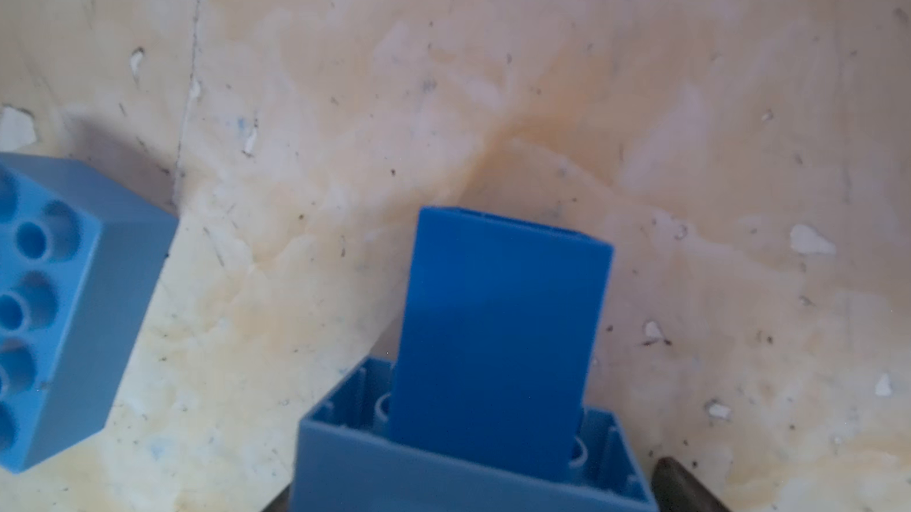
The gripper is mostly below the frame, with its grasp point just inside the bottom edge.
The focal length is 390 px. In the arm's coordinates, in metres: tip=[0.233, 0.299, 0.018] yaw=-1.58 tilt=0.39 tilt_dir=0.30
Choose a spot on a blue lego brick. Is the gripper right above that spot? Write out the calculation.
Blue lego brick: pixel (60, 247)
Where the gripper would land: (494, 470)
Error right in the picture ~ -0.086 m
Error up in the picture ~ 0.053 m
Picture right, in the arm's axes = (cos(yaw), sin(yaw)) = (cos(-1.58), sin(-1.58)) = (-0.009, -1.000)
Picture up, in the arm's axes = (-sin(yaw), cos(yaw)) = (1.000, -0.009)
Move = error right * picture right + error up * picture up = -0.086 * (-0.009, -1.000) + 0.053 * (1.000, -0.009) = (0.054, 0.086) m
Target = tip + move = (0.233, 0.299) + (0.054, 0.086) = (0.287, 0.385) m
Length of the move = sqrt(0.054**2 + 0.086**2) = 0.102 m
Lined up (within 0.02 m)? 0.102 >= 0.02, so no
